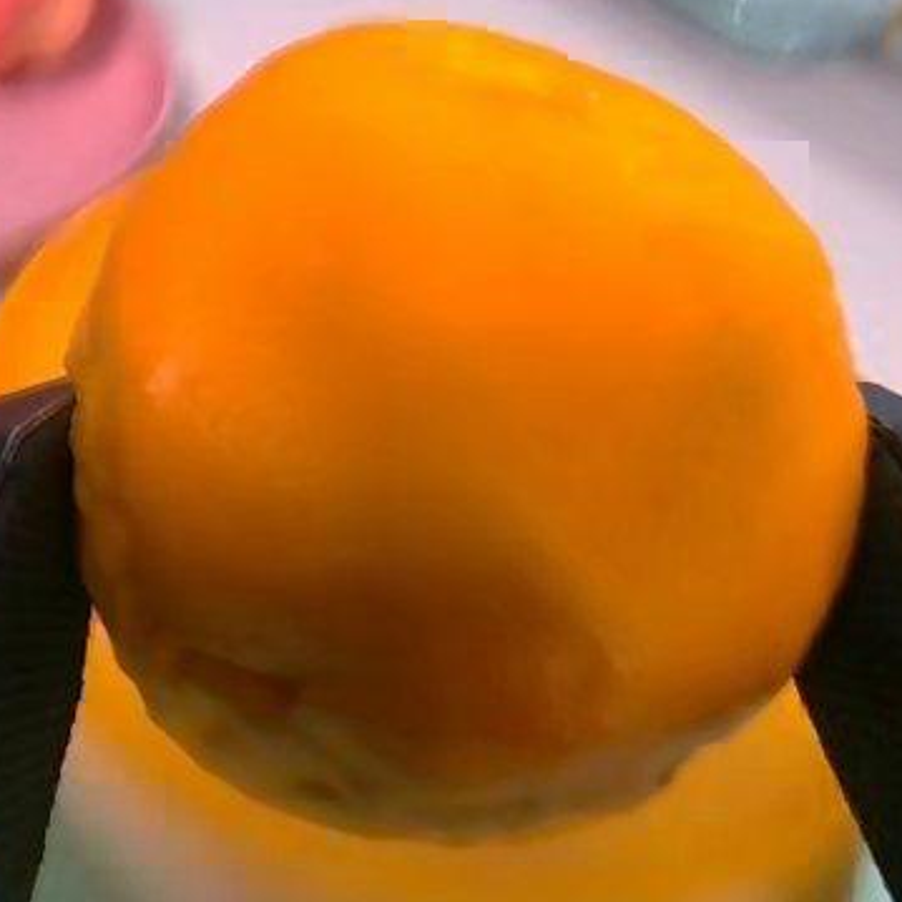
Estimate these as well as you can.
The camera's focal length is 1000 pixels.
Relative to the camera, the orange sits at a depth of 6.4 cm.
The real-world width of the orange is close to 6.0 cm.
